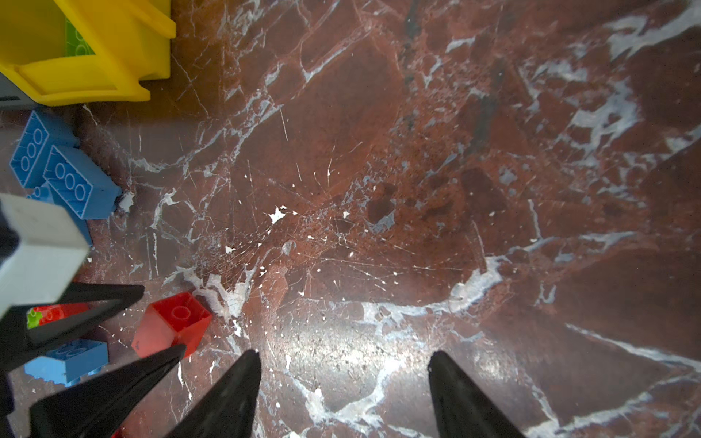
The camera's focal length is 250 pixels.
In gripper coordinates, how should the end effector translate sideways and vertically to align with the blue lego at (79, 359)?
Left 9.4in, down 4.6in.
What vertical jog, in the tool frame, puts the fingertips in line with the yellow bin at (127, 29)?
Up 4.7in.
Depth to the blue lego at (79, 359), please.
8.8in.
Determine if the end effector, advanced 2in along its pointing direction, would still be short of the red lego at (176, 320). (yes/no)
Yes.
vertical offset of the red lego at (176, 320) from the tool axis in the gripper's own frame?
Down 2.0in.
